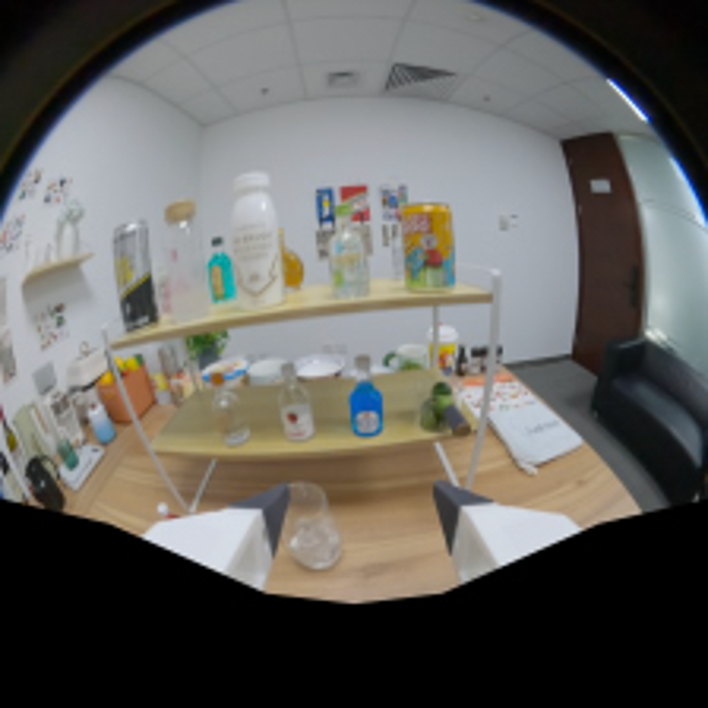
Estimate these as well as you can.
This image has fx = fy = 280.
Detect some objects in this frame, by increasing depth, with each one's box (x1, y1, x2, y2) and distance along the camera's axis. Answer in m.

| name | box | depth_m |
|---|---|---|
| white plastic bottle | [231, 174, 284, 310] | 0.238 |
| yellow beverage can | [401, 202, 455, 291] | 0.245 |
| clear glass bottle | [164, 199, 209, 322] | 0.249 |
| clear drinking glass | [284, 480, 341, 569] | 0.254 |
| clear glass bottle | [329, 205, 370, 300] | 0.255 |
| clear glass bottle | [209, 373, 250, 446] | 0.311 |
| clear glass bottle | [278, 363, 316, 442] | 0.315 |
| clear glass bottle | [351, 354, 382, 436] | 0.317 |
| clear glass bottle | [209, 237, 237, 303] | 0.364 |
| clear glass bottle | [278, 228, 303, 291] | 0.366 |
| two-tier wooden shelf | [104, 272, 499, 512] | 0.367 |
| white bowl | [247, 357, 288, 386] | 0.750 |
| white bowl | [294, 354, 345, 379] | 0.780 |

